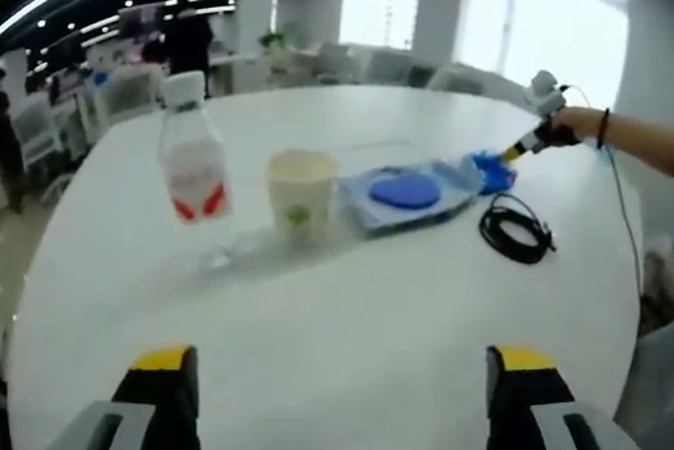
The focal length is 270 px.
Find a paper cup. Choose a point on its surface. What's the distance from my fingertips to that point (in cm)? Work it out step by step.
Where the fingertips would meet: at (334, 338), depth ≈ 12.4 cm
Paper cup: at (301, 176), depth ≈ 23.6 cm
Forward = object depth − fingertip depth = 23.6 − 12.4 = 11.2 cm
Right of the fingertips ≈ -3.1 cm
Down from the fingertips ≈ -10.1 cm
Distance = √(forward² + right² + down²) = √(11.2² + (-3.1)² + (-10.1)²) = 15.4 cm
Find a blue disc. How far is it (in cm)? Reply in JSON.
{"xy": [408, 190], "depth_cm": 35.6}
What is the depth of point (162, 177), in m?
0.37
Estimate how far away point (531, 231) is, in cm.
32.7
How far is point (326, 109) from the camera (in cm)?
68.2
